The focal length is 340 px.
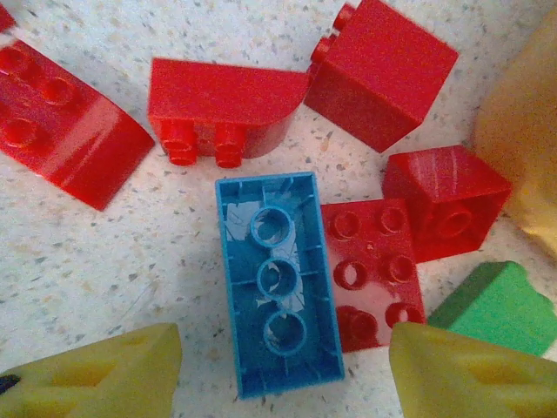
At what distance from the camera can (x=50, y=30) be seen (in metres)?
0.13

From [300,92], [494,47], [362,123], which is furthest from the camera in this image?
[494,47]

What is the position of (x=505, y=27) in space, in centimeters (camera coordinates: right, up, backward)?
(10.8, 8.8, -16.1)

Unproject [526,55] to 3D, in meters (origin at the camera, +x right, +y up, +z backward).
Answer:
(0.094, 0.060, -0.128)

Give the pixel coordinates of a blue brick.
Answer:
(278,279)

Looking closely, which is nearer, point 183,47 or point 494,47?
point 183,47

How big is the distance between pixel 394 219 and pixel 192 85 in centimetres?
7.7

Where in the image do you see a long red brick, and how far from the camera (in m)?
(61, 122), 0.102 m

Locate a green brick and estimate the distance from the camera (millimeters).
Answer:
(496, 305), 121 millimeters

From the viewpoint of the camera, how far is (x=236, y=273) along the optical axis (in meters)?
0.11

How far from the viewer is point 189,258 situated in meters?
0.12

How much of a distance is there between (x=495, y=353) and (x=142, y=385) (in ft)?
0.24

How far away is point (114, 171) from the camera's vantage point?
0.11 m

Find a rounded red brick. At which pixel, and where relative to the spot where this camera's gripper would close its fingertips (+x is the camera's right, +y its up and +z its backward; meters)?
(222, 108), offset (-0.018, 0.065, -0.007)

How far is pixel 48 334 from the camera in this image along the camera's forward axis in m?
0.11

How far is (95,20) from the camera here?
130mm

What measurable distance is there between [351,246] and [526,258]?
3.44 inches

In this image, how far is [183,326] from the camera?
117 millimetres

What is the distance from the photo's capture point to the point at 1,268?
0.11 metres

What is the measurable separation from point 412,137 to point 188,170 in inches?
3.65

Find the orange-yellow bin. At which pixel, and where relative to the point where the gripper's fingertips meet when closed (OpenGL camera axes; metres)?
(526,148), offset (0.081, 0.056, -0.020)

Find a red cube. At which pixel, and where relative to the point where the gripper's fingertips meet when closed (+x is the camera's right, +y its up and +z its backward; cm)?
(448,200), offset (5.3, 3.8, -1.6)

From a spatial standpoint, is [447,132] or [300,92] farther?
[447,132]
